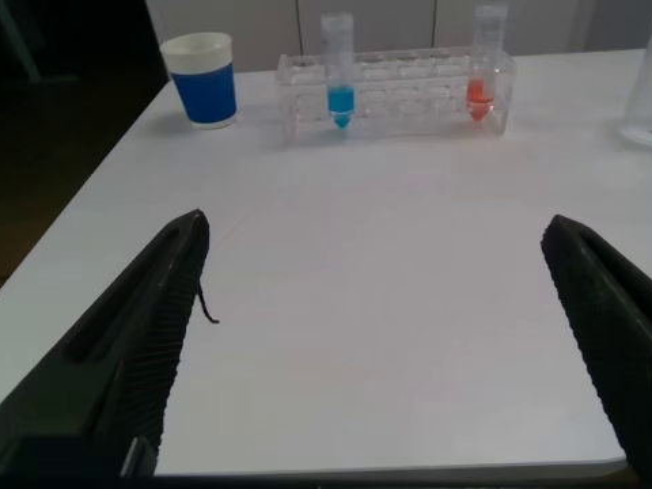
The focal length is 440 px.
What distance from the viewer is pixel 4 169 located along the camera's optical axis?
2.130 metres

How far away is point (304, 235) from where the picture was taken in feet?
1.171

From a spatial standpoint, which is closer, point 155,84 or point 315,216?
point 315,216

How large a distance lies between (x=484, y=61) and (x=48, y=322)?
0.443m

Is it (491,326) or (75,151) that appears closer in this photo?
(491,326)

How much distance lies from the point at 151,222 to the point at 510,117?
397 millimetres

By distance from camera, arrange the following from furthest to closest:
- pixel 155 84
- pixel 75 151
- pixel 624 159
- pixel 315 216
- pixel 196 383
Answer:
pixel 155 84, pixel 75 151, pixel 624 159, pixel 315 216, pixel 196 383

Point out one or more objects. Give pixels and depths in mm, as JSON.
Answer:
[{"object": "cup", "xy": [205, 79], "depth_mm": 480}]

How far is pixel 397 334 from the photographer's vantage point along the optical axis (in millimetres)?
275

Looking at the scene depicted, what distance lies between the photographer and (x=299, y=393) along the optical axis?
0.817 ft

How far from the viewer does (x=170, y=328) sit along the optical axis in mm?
88

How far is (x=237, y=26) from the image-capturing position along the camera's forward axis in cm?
122.4

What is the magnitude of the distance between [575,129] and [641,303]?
1.492 ft

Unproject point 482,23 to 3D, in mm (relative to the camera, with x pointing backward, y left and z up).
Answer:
(-413, -150, 211)

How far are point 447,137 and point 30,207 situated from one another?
1958 millimetres

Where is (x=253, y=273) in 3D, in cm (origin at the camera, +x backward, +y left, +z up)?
(-32.7, 5.4, -2.2)

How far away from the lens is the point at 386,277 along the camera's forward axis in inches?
12.37

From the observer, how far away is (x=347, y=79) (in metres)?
0.445
